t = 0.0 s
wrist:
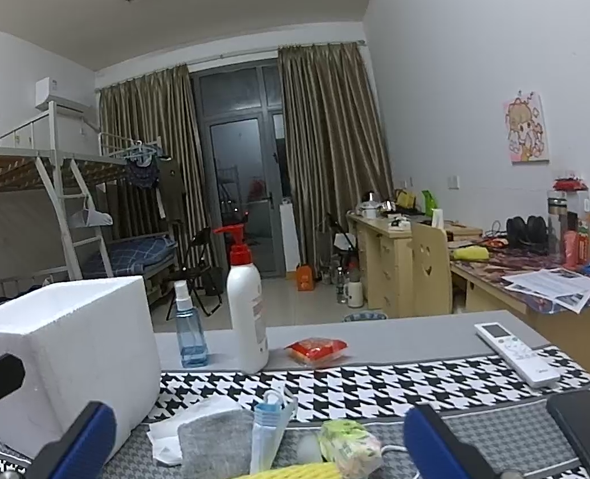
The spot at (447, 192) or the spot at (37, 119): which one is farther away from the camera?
It's the spot at (447, 192).

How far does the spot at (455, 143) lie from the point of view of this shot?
I'd estimate 2.10 meters.

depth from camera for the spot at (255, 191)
Depth: 4.12 meters.

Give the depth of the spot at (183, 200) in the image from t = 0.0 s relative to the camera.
3.91 meters, roughly.

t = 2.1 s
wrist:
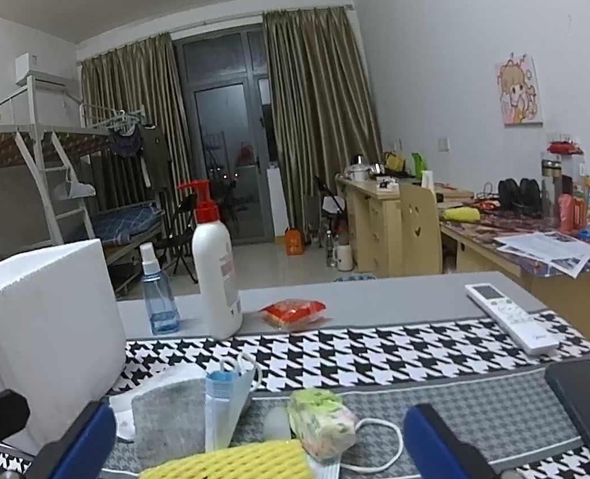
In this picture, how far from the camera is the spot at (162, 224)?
Maybe 3.68 meters.

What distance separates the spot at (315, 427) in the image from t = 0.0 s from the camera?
That's 0.32 meters.

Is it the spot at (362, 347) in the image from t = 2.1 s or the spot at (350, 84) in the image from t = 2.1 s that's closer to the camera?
The spot at (362, 347) in the image from t = 2.1 s is closer to the camera.

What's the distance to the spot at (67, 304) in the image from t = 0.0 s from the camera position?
The depth is 0.39 meters.

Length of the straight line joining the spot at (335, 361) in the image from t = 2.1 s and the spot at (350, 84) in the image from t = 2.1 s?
Approximately 3.85 meters.

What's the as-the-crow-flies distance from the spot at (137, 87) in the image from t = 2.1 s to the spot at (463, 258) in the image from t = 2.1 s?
Estimated: 3.98 meters.

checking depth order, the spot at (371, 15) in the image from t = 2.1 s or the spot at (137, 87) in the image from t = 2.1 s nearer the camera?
Going with the spot at (371, 15) in the image from t = 2.1 s.

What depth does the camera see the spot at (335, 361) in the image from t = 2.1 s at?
Depth: 0.36 meters.

